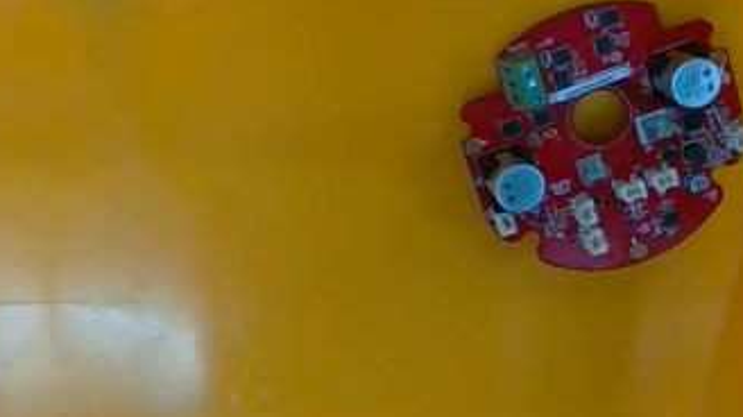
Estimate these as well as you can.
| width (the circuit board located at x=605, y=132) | 0.091 m |
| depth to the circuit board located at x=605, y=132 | 0.299 m |
